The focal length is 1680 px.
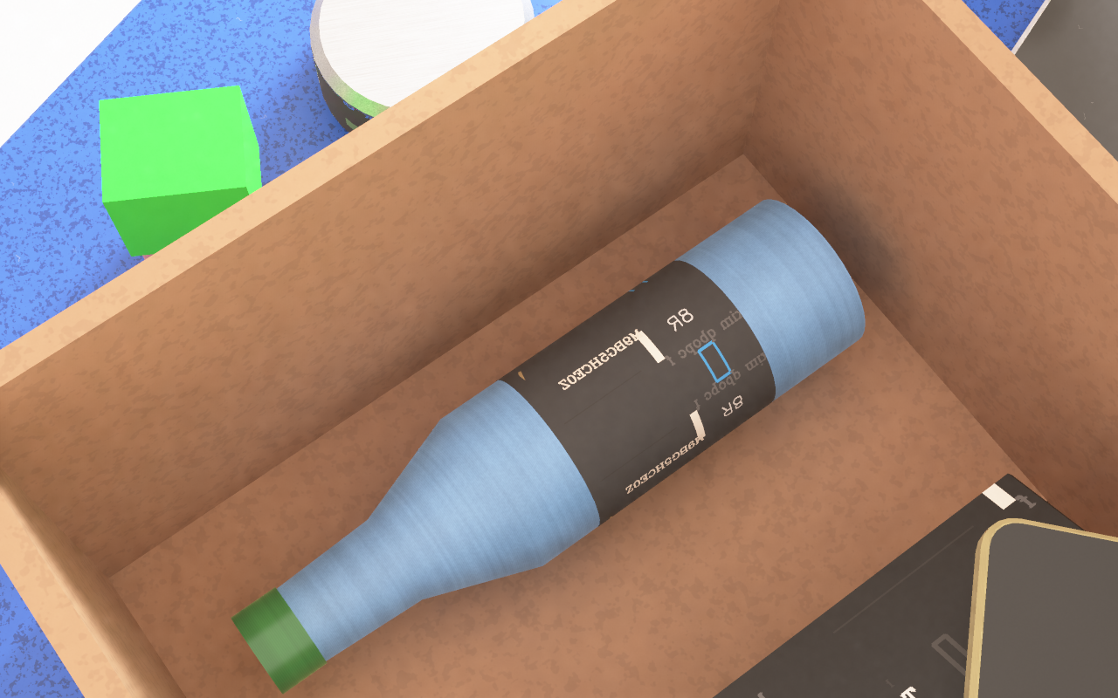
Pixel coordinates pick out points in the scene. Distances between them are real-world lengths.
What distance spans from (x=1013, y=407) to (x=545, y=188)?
6.99 inches

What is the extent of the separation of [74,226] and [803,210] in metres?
0.275

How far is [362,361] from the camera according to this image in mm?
570

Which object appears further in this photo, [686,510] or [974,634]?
[686,510]

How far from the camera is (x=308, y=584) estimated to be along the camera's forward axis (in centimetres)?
53.7

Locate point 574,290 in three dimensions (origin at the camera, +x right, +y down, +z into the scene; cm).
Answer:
(0.6, -2.2, 62.4)

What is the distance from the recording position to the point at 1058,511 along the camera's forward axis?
495mm

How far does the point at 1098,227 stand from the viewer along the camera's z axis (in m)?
0.467

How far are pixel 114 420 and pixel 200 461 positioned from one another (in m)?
0.067

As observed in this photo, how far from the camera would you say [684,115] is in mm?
577

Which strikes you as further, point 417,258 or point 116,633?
point 417,258

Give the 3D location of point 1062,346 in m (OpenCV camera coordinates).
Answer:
(0.157, -0.001, 0.523)

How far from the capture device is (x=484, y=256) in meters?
0.564

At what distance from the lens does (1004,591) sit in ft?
1.499

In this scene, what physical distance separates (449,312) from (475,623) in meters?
0.108

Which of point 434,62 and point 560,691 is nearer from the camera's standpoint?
point 560,691

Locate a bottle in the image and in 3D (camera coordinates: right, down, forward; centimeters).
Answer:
(576, 434), at (0.5, 2.7, 54.1)

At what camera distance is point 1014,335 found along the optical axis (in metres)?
0.545
